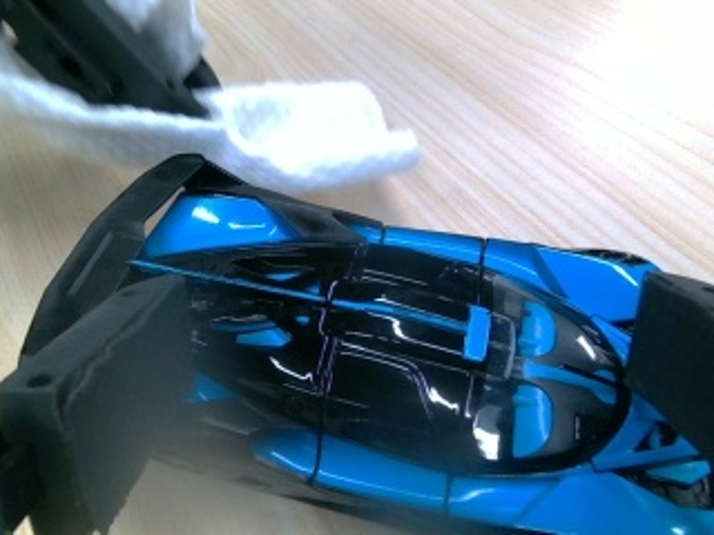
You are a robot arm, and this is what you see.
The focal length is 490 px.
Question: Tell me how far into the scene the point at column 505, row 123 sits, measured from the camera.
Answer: The distance between the lens and the point at column 505, row 123 is 17.5 cm.

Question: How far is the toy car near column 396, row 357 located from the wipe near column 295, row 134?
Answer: The 3D distance between the toy car near column 396, row 357 and the wipe near column 295, row 134 comes to 7.3 cm.

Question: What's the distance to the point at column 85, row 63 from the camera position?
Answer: The image puts the point at column 85, row 63 at a depth of 10.8 cm.

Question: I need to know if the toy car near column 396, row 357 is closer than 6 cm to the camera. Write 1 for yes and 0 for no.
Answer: 0

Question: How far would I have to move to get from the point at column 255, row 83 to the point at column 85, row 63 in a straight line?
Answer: The estimated distance from the point at column 85, row 63 to the point at column 255, row 83 is 9.5 cm.

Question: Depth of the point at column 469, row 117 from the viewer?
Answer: The camera sees the point at column 469, row 117 at a depth of 17.8 cm.

